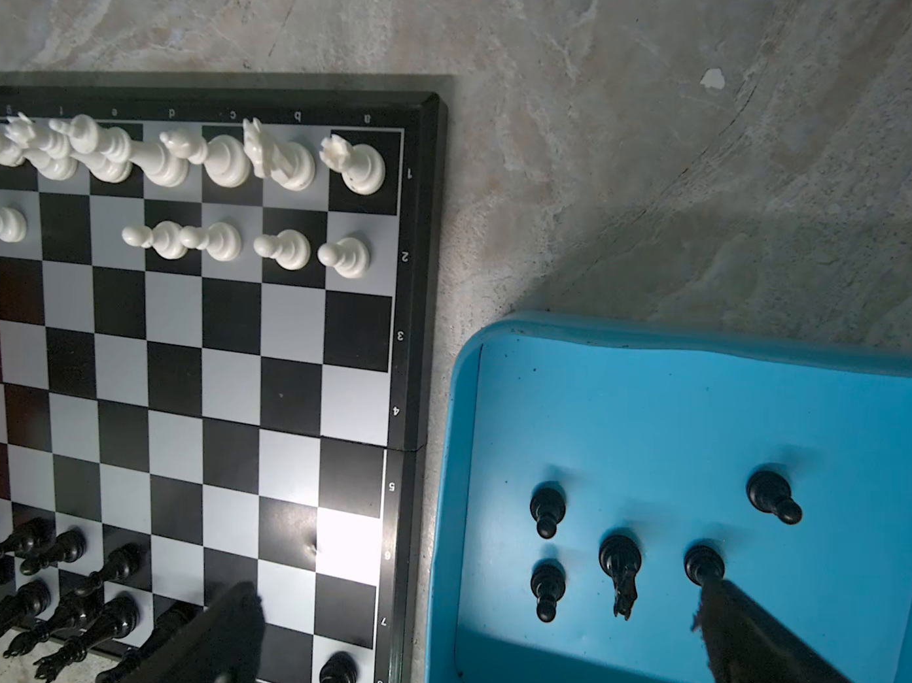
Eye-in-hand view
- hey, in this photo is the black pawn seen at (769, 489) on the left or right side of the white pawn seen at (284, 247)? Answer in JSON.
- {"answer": "right"}
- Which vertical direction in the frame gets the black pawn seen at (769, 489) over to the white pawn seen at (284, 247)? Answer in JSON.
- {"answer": "up"}
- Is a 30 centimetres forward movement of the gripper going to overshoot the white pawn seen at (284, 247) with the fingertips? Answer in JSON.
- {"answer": true}
